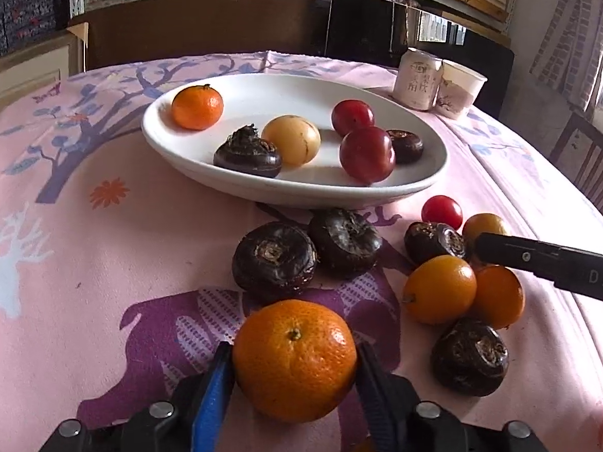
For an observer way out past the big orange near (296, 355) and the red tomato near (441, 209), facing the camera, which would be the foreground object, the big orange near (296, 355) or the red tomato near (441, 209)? The red tomato
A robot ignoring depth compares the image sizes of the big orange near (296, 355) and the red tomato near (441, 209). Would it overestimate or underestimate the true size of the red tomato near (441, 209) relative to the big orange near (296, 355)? Underestimate
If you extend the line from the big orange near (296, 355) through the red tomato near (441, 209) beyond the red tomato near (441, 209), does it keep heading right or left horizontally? Right
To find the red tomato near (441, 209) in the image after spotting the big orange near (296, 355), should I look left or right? Right
